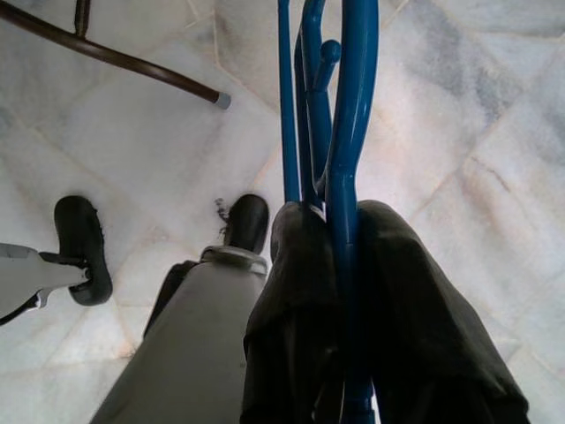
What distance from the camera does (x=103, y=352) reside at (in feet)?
2.122

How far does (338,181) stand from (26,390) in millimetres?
826

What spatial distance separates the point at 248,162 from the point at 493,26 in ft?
1.605

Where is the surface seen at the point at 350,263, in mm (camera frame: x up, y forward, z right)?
(-11, 72, 14)

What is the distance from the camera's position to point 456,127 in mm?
631

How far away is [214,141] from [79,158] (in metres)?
0.237

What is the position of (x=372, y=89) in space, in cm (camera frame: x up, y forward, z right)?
(2.4, 7.2, 1.8)

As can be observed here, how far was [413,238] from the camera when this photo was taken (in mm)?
71

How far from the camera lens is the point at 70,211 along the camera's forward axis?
1.966 feet

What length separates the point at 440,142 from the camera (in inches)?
24.87

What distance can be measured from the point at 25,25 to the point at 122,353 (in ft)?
1.743

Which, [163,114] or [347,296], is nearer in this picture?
[347,296]

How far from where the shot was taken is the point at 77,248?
1.945ft

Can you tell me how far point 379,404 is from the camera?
6.1 centimetres

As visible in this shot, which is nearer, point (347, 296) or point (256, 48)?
point (347, 296)

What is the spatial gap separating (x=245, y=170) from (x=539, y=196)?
53.4 cm

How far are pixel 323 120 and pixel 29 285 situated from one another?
473 millimetres

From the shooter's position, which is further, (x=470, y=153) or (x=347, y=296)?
(x=470, y=153)

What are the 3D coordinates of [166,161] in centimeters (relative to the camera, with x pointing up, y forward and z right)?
(8.3, 61.7, -19.8)

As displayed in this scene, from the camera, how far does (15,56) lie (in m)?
0.598

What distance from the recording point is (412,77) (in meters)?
0.622
